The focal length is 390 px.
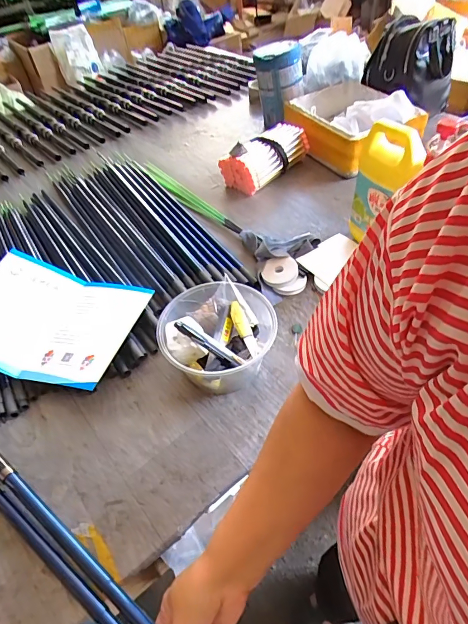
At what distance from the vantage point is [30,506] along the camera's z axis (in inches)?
18.61

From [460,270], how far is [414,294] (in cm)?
2.4

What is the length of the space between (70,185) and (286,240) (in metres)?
0.617

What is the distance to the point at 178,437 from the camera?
1.746ft

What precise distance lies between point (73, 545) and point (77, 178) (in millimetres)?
879

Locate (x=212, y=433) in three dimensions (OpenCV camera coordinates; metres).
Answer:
(-0.030, 0.169, 0.536)

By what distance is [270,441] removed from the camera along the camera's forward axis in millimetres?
393

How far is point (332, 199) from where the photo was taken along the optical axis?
89.6 cm

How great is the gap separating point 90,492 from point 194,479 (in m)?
0.134

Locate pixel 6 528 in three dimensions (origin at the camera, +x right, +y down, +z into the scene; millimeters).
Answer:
(-277, 264, 471)

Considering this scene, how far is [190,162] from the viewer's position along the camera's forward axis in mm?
1092

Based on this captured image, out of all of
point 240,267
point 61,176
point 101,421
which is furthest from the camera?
point 61,176

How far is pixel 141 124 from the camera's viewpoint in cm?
131.9

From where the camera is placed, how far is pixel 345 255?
2.526 ft

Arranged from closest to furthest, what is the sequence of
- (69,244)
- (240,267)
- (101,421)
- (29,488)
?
(29,488)
(101,421)
(240,267)
(69,244)

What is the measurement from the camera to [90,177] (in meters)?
1.034

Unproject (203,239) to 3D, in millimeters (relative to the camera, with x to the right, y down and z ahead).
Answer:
(-64, -153, 812)

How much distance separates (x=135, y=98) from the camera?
4.800ft

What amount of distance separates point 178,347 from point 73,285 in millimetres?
290

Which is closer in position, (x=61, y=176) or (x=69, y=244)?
(x=69, y=244)

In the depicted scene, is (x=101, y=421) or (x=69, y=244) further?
(x=69, y=244)

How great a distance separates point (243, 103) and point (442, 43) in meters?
0.666

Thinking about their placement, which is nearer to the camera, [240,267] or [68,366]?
[68,366]
